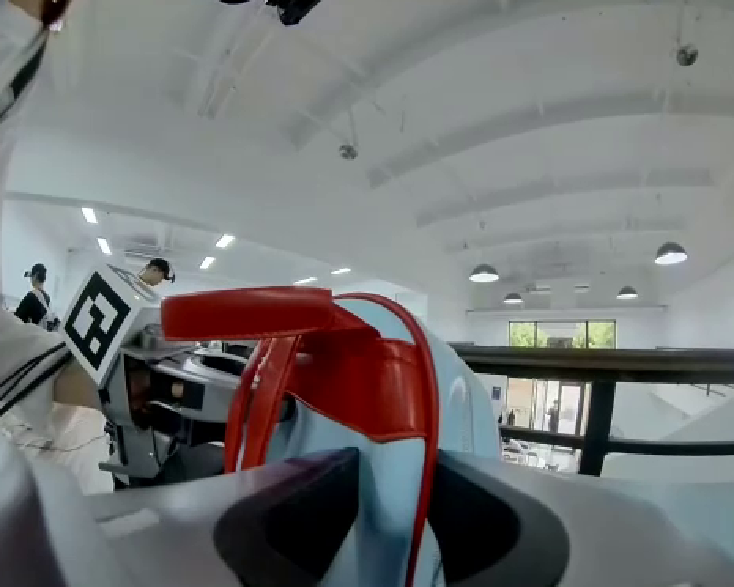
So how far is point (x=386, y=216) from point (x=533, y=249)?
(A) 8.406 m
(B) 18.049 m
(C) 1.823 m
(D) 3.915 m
D

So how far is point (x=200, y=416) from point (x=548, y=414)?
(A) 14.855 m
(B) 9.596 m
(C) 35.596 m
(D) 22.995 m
B

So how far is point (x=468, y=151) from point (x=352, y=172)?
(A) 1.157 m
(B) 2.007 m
B

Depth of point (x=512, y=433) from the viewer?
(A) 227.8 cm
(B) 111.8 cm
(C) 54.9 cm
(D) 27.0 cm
C

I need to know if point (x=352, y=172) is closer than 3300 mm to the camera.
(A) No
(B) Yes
A

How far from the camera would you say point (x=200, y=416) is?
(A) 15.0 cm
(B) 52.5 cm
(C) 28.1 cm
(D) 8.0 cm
A

